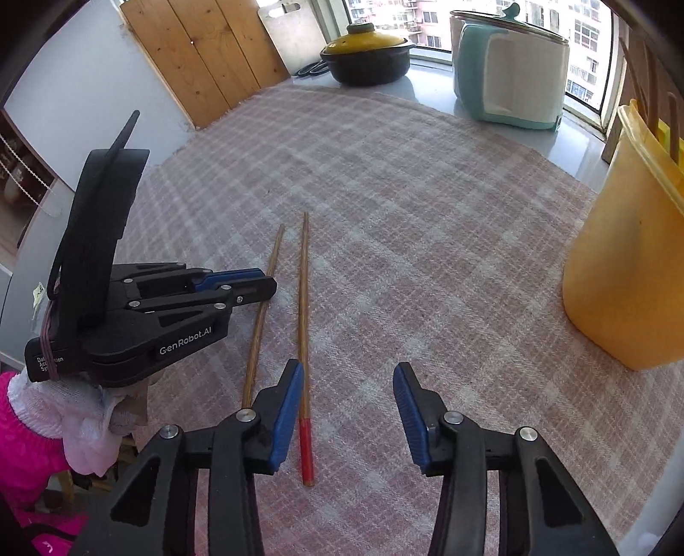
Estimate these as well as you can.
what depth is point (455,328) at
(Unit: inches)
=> roughly 6.4 inches
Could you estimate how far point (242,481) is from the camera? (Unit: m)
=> roughly 0.051 meters
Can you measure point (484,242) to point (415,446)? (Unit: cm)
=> roughly 16.5 centimeters
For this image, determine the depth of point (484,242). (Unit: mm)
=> roughly 182 millimeters
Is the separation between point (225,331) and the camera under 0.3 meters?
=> yes
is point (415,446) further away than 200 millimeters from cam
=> no
